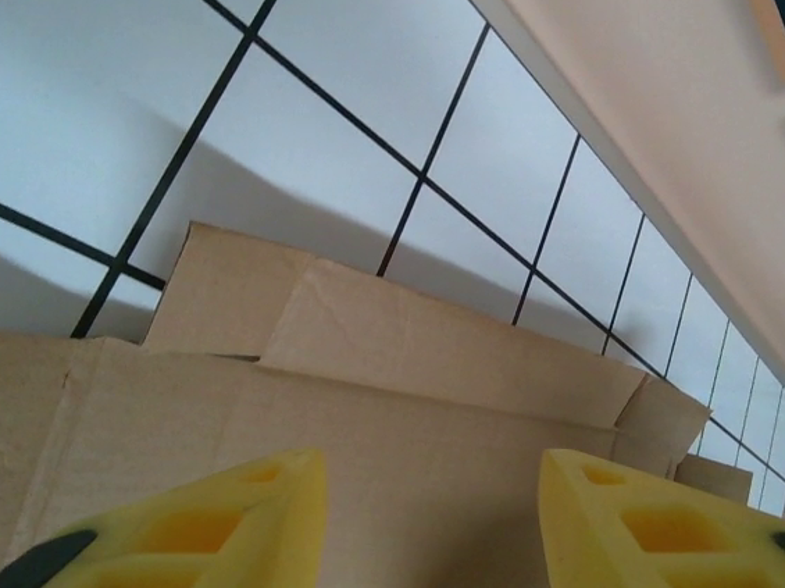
Would a 25 cm advance of the TCP along its approach vector fall short of the cardboard seen at 441,369? (Y/N)
Answer: N.
how much do we shift the wrist sideways to center the fingers on the cardboard seen at 441,369
Answer: Approximately 0.6 cm right.
